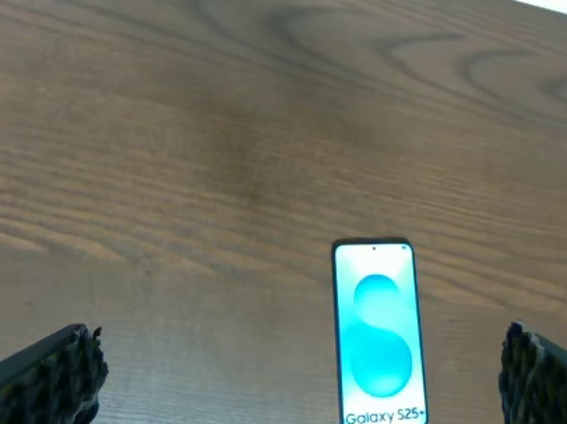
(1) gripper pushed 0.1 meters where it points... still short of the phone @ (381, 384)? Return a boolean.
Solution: true
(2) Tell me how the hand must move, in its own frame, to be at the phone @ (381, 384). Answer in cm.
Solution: right by 6.3 centimeters, down by 23.6 centimeters, forward by 20.0 centimeters
